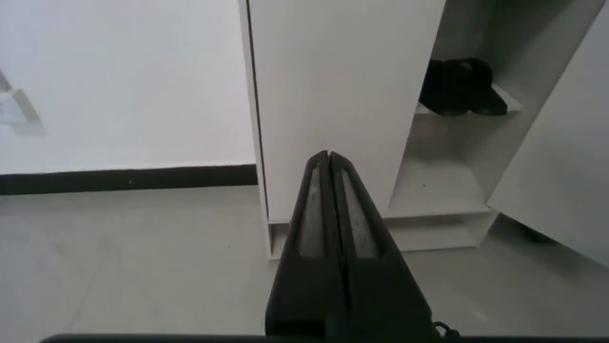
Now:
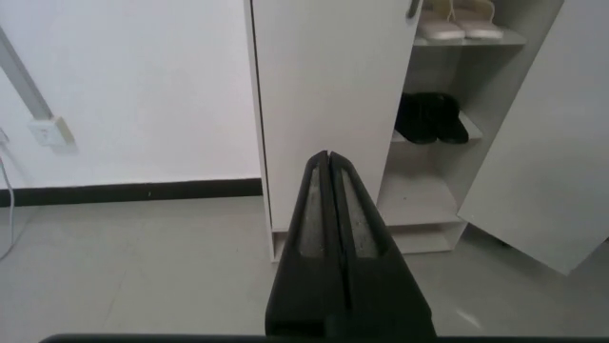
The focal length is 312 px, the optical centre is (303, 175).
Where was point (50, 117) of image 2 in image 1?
[8, 89]
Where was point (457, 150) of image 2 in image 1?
[488, 127]
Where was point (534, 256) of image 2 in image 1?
[585, 253]
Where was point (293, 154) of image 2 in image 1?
[294, 125]
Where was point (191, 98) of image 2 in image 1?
[173, 67]
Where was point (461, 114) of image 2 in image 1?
[495, 85]
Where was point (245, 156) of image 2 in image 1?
[238, 138]
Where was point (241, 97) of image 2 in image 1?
[232, 66]
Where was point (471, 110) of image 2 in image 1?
[506, 79]
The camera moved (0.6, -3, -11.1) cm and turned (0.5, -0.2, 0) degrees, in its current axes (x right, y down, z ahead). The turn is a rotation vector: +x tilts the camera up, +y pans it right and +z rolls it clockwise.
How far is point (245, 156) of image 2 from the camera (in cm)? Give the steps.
Match in image 1: (238, 138)
Lens distortion: small
Corrected for the turn = (238, 138) rotated by (-0.5, 0.2, 0) degrees = (239, 141)
Shift in y = 141 − 156 = -15 px
Pixels from centre = 141 − 175 = -34 px
Depth = (focal length × move down − pixels from centre × move ahead) / shift = (312 × (-3) − (-34) × (-11.1)) / (-15) = (-936 − 377.4) / (-15) = -1313.4 / (-15) = 87.6 cm
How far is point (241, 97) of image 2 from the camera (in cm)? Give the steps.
Match in image 1: (232, 66)
Lens distortion: small
Corrected for the turn = (232, 66) rotated by (-0.5, 0.2, 0) degrees = (233, 69)
Shift in y = 69 − 97 = -28 px
Pixels from centre = 69 − 175 = -106 px
Depth = (focal length × move down − pixels from centre × move ahead) / shift = (312 × (-3) − (-106) × (-11.1)) / (-28) = (-936 − 1176.6) / (-28) = -2112.6 / (-28) = 75.5 cm
